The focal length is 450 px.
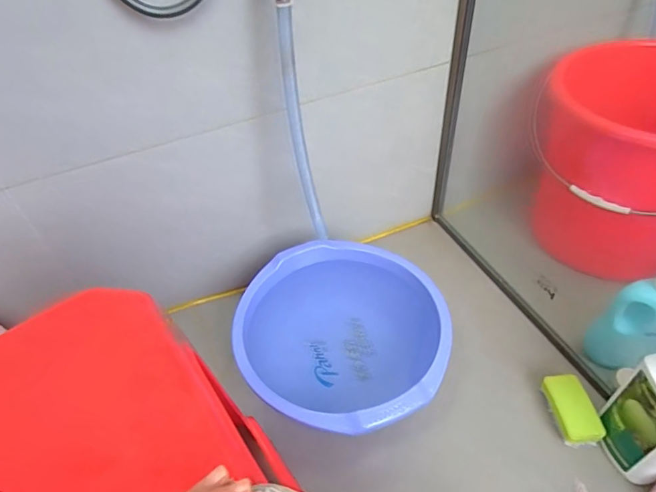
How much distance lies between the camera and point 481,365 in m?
0.827

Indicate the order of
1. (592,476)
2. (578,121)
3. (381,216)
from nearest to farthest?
(592,476) < (578,121) < (381,216)

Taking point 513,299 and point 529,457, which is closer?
point 529,457

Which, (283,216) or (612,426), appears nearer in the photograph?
(612,426)

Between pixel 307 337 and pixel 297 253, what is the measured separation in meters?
0.160

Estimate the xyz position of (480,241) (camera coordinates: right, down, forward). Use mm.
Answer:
(347, -10, 1036)

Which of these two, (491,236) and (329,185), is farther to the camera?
(491,236)

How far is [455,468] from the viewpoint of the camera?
0.728 m

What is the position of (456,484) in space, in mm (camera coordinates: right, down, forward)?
(202, 376, 714)

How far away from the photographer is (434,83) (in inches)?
33.15

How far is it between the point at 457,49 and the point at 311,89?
0.295 m

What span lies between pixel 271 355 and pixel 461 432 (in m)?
0.348

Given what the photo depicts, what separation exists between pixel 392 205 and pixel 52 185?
0.662 m

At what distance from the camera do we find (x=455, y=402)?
790 millimetres

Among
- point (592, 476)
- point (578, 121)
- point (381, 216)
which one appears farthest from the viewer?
point (381, 216)

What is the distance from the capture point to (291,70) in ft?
2.037

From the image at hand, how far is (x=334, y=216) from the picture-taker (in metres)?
0.940

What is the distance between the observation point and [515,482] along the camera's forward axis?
0.695 m

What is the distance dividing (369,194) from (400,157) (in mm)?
99

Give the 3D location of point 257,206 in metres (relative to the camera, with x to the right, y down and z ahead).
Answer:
(-0.140, -0.077, 0.878)

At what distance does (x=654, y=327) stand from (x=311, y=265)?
55.4 cm

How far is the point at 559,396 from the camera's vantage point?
0.746m

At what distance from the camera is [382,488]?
28.96 inches
